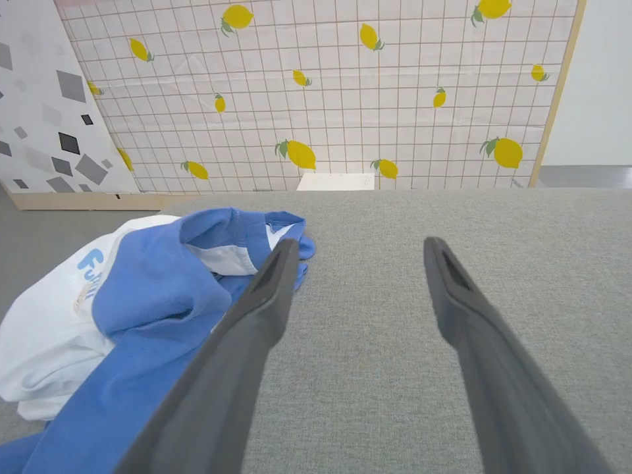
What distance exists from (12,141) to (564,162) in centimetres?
182.2

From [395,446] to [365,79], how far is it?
802 millimetres

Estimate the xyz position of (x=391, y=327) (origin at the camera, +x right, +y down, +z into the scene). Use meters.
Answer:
(0.060, 0.072, 0.257)

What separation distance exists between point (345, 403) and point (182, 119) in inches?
37.12

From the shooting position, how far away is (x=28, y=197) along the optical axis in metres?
1.23

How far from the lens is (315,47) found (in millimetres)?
768

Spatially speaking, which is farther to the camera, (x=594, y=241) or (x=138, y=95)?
(x=138, y=95)

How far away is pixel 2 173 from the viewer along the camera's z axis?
46.21 inches

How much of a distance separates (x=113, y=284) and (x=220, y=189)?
892mm

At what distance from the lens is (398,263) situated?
12.31 inches

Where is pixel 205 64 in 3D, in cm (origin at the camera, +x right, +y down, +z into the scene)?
(-28.4, -44.6, 83.6)

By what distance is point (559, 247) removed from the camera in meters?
0.30

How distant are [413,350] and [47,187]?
1416 millimetres

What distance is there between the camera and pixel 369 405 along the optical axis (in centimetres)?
21.4

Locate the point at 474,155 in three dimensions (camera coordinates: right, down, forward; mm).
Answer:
(443, -231, 859)

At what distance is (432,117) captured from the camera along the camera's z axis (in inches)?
32.26

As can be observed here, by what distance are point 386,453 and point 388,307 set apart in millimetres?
109

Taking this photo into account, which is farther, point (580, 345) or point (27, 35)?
point (27, 35)

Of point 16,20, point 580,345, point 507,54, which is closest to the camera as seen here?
point 580,345

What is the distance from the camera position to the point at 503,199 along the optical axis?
0.39 metres

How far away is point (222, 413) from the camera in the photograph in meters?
0.07

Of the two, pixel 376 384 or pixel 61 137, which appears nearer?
pixel 376 384

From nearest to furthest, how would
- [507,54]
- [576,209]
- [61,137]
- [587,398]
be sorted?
1. [587,398]
2. [576,209]
3. [507,54]
4. [61,137]
